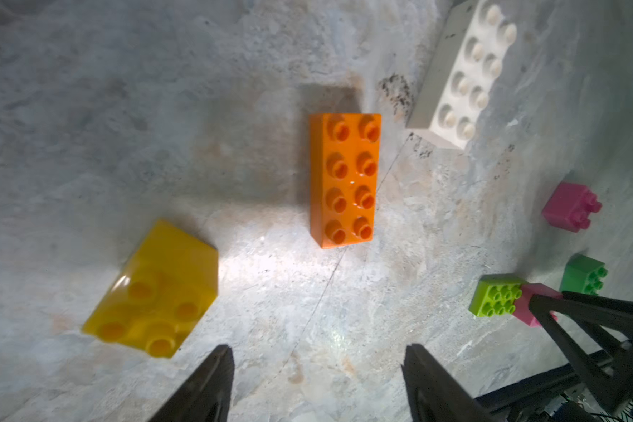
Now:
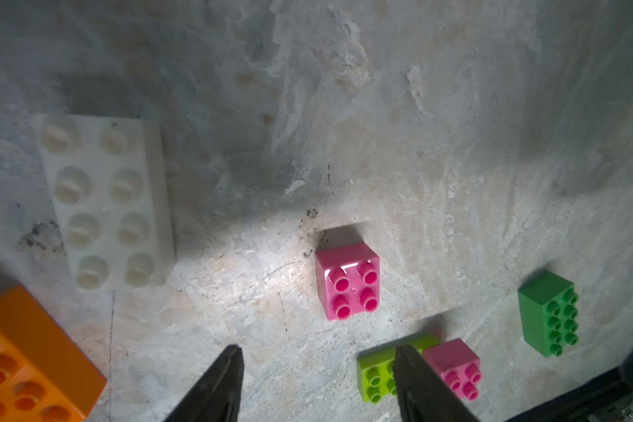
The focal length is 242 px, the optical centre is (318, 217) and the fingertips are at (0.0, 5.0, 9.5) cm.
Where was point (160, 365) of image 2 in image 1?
[388, 229]
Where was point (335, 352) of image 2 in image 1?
[472, 268]
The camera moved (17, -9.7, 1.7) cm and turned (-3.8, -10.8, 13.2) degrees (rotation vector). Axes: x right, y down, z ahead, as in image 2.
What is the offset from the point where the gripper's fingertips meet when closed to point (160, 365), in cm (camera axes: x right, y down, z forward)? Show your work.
Same point in image 1: (388, 229)
Lens distortion: small
With the camera's turn undone = (388, 229) rotated by (3.8, 10.8, -13.2) degrees = (440, 190)
Shift in x = 440 - 160 = 280 px
Pixels from centre = 440 - 318 = 122 px
Depth = (focal length * move right - pixels from centre * move ahead) / shift = (242 * 17 - 122 * 1.7) / 280 = (4114 - 207.4) / 280 = 3906.6 / 280 = 14.0 cm
Right of the camera ≈ -9.2 cm
Down from the camera ≈ 8.1 cm
Offset = (right, down, depth) - fingertips = (-9.2, 8.1, 14.0) - (0.0, 5.0, 9.5) = (-9.2, 3.1, 4.5) cm
Between the fingers? no
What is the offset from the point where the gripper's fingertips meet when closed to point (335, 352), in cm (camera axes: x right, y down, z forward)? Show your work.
Same point in image 1: (472, 268)
Lens distortion: small
With the camera's turn undone = (472, 268) rotated by (3.8, 10.8, -13.2) degrees = (551, 211)
Shift in x = 551 - 335 = 216 px
Pixels from centre = 551 - 318 = 233 px
Depth = (focal length * move right - pixels from centre * move ahead) / shift = (242 * 17 - 233 * 1.7) / 216 = (4114 - 396.1) / 216 = 3717.9 / 216 = 17.2 cm
Right of the camera ≈ 1.2 cm
Down from the camera ≈ 9.0 cm
Offset = (right, down, depth) - fingertips = (1.2, 9.0, 17.2) - (0.0, 5.0, 9.5) = (1.2, 4.0, 7.7) cm
Between the fingers? no
